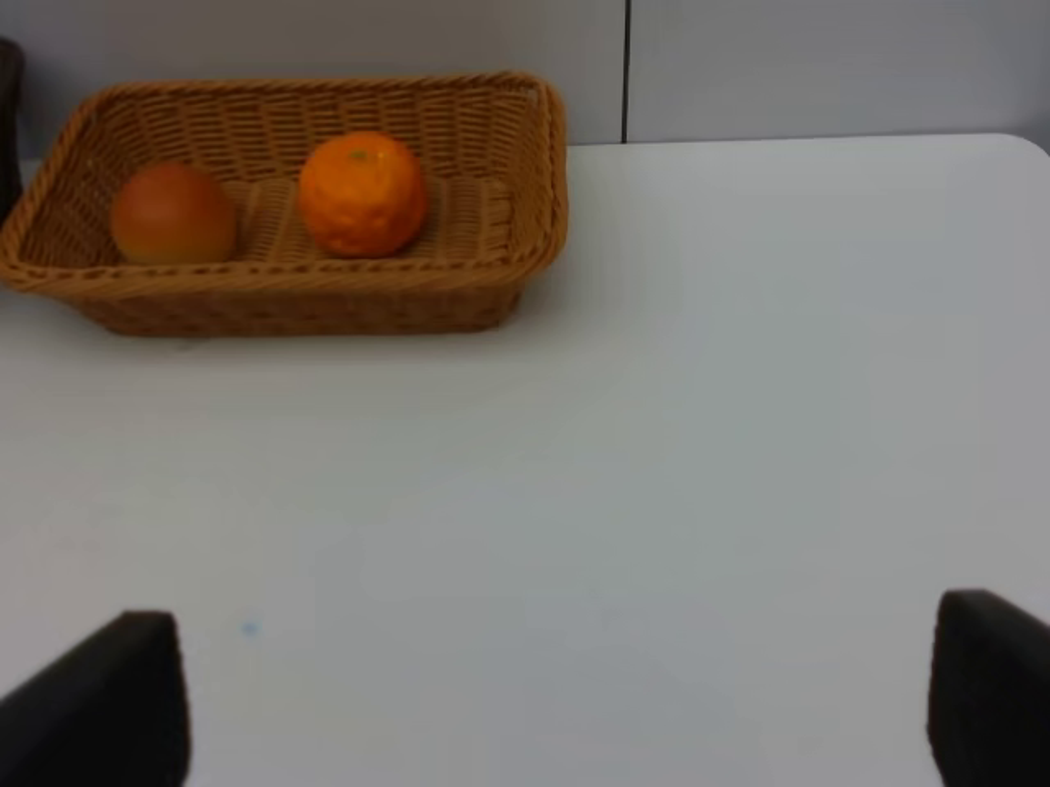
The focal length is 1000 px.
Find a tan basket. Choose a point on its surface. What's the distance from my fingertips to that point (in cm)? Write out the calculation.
Where the fingertips would meet: at (549, 644), depth ≈ 12.0 cm
Tan basket: at (491, 289), depth ≈ 49.8 cm
Forward = object depth - fingertip depth = 49.8 - 12.0 = 37.8 cm
Right of the fingertips ≈ -2.1 cm
Down from the fingertips ≈ -8.3 cm
Total distance = √(forward² + right² + down²) = √(37.8² + (-2.1)² + (-8.3)²) = 38.8 cm
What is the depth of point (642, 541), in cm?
45.1
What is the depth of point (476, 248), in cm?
59.3
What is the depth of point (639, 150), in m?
0.667
